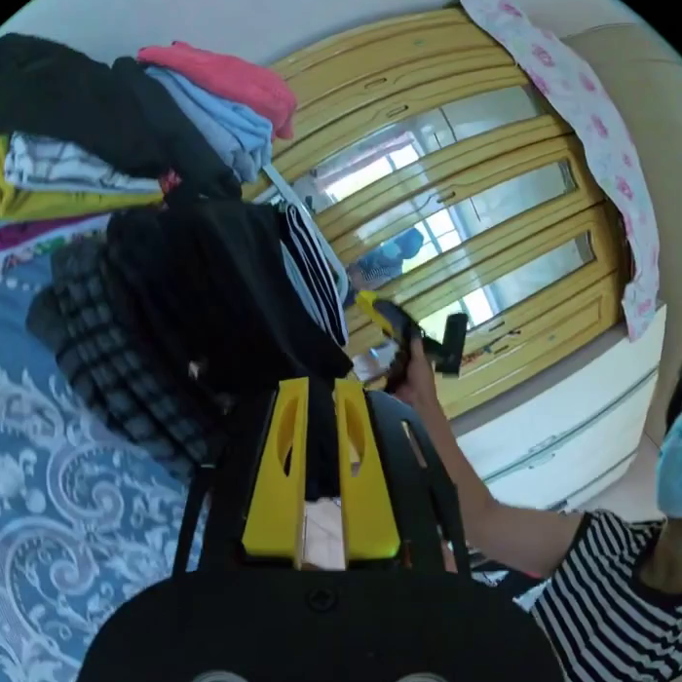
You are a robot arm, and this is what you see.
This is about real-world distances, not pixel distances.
[request] From the spot at pixel (247, 466), how far is the spot at pixel (136, 540)? Roughly is fine.
[reply] around 32 cm
[request] From the spot at pixel (257, 562), how far is the spot at pixel (448, 599)? Roughly is fine.
[reply] around 5 cm
[request] From the spot at pixel (559, 287), how far is the spot at pixel (246, 473)? Roughly is fine.
[reply] around 200 cm
[request] Depth of the spot at pixel (136, 540) from the viewer? Roughly is fine.
[reply] around 21 cm
[request] Which is nearer in depth, the spot at pixel (247, 466) or the spot at pixel (559, 287)?
[reply] the spot at pixel (247, 466)
[request] Looking at this photo, what's the depth of the spot at pixel (246, 473)? Roughly is fine.
[reply] around 7 cm
